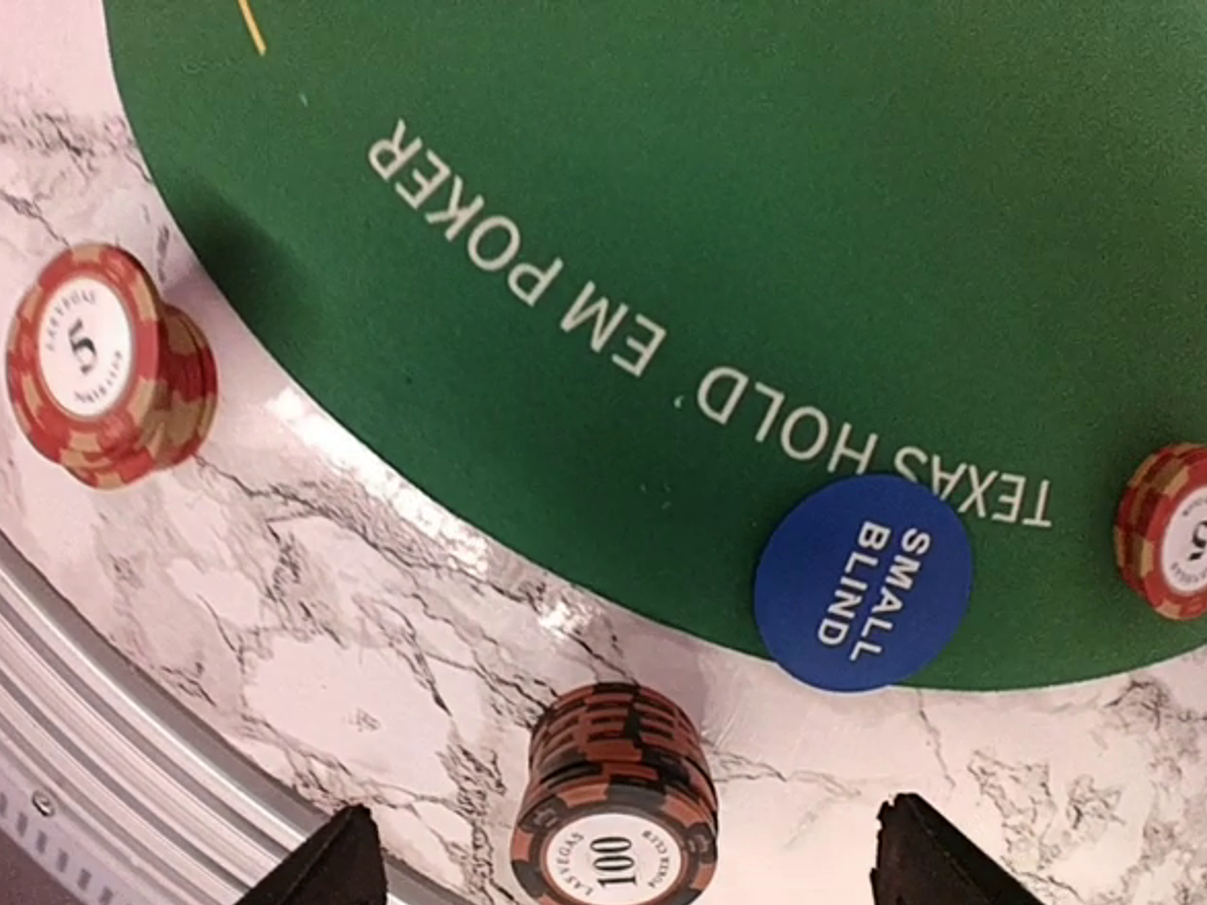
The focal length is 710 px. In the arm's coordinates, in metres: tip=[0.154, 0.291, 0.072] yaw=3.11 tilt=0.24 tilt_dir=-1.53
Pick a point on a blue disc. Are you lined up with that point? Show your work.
Blue disc: pixel (868, 570)
Spot straight below the gripper: (633, 720)
Offset right in the image ≈ 0.048 m
Offset up in the image ≈ 0.024 m
Image right, in the arm's axes = (cos(yaw), sin(yaw)) = (cos(3.11), sin(3.11)) = (-1.000, 0.032)
Image up, in the arm's axes = (-sin(yaw), cos(yaw)) = (-0.032, -1.000)
Move = offset right × image right + offset up × image up = 0.048 × (-1.000, 0.032) + 0.024 × (-0.032, -1.000) = (-0.049, -0.022) m
New position = tip + move = (0.154, 0.291) + (-0.049, -0.022) = (0.105, 0.269) m
Distance to move = √((-0.049)² + (-0.022)²) = 0.054 m
Lined up (within 0.02 m)? 0.054 ≥ 0.02, so no
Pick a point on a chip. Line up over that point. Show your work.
Chip: pixel (1183, 533)
Spot straight below the gripper: (633, 720)
Offset right in the image ≈ 0.126 m
Offset up in the image ≈ 0.032 m
Image right, in the arm's axes = (cos(yaw), sin(yaw)) = (cos(3.11), sin(3.11)) = (-1.000, 0.032)
Image up, in the arm's axes = (-sin(yaw), cos(yaw)) = (-0.032, -1.000)
Move = offset right × image right + offset up × image up = 0.126 × (-1.000, 0.032) + 0.032 × (-0.032, -1.000) = (-0.127, -0.028) m
New position = tip + move = (0.154, 0.291) + (-0.127, -0.028) = (0.027, 0.263) m
Distance to move = √((-0.127)² + (-0.028)²) = 0.130 m
Lined up before the move (within 0.02 m)? 0.130 ≥ 0.02, so no
